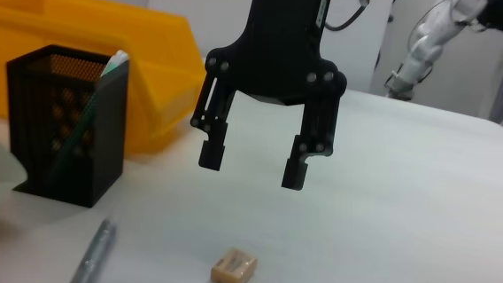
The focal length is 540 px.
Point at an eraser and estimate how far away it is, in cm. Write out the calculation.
Location: (233, 269)
Endpoints: (218, 261), (249, 277)
Span in the image = √((249 - 218)² + (277 - 261)²) = 35 px
Actual span ≈ 2.5 cm
Distance = focal length · actual span / span in the image = 540 · 2.5 / 35 = 38.6 cm
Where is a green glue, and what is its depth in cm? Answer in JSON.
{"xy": [118, 60], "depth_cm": 44.2}
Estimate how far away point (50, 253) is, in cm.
38.4
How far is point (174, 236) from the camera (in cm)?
42.4
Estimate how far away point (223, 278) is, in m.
0.37
